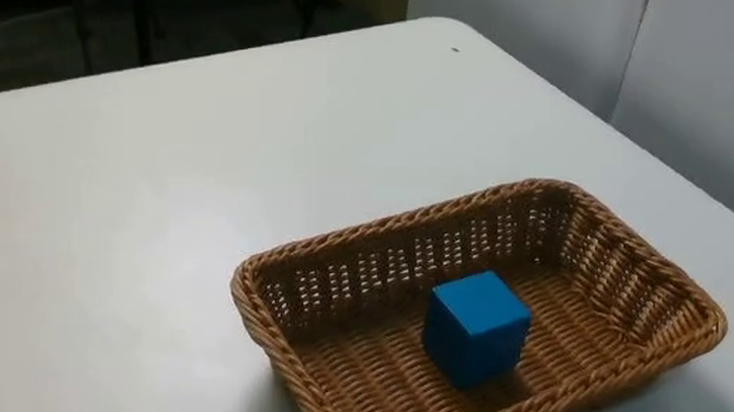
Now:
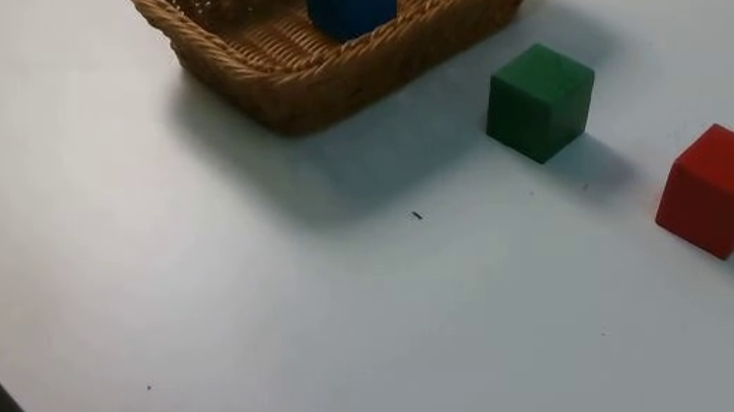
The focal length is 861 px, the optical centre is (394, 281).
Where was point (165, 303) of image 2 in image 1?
out of view
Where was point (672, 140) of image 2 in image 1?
out of view
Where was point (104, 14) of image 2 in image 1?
[205, 279]
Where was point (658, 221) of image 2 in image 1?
out of view
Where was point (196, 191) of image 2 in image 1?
out of view
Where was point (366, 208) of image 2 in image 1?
out of view
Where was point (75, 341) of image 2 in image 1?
out of view
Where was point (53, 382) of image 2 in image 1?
out of view
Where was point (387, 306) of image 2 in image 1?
out of view
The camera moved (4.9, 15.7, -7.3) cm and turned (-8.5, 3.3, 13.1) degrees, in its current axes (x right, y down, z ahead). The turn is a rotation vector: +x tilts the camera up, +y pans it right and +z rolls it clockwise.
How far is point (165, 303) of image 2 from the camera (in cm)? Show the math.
Match in image 1: out of view, so can't triangulate
Depth ~ 50.2 cm
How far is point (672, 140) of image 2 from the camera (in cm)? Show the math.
Match in image 1: out of view, so can't triangulate
Depth ~ 60.0 cm
